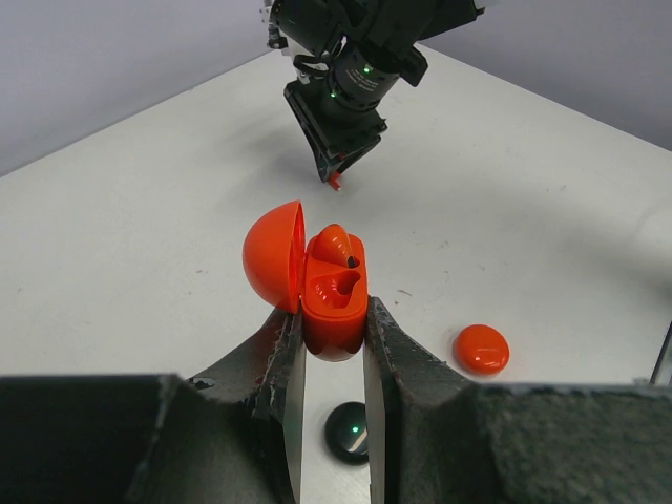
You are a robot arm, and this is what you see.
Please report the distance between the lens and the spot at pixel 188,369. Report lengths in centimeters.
36.9
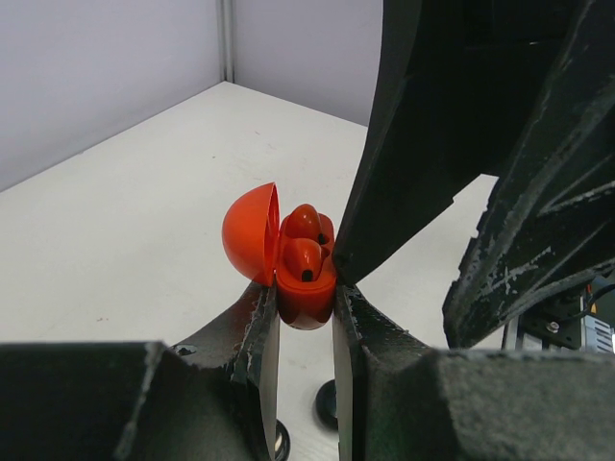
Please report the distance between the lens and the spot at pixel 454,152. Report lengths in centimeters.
13.2
